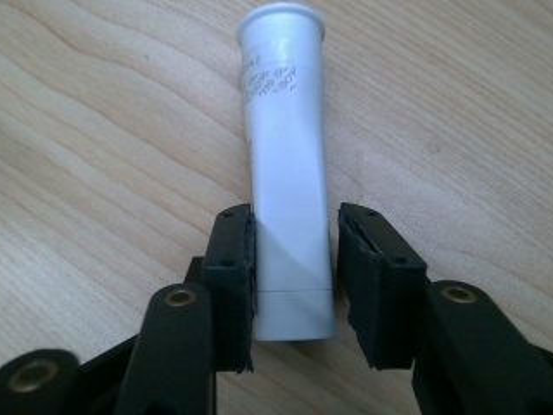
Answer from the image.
- Estimate the camera's range to the white tube at 287,199. I need it in centimetres.
= 8.2
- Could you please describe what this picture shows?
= A white tube with faint printed markings lies on a light wood-grain surface between the two black jaws of a gripper.
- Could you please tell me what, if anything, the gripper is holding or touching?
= A white tube
- Need the closer of point 451,215 and point 474,395 to the camera.
= point 474,395
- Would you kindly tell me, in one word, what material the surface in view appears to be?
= Wood
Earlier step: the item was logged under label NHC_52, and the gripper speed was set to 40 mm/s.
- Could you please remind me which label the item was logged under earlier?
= NHC_52
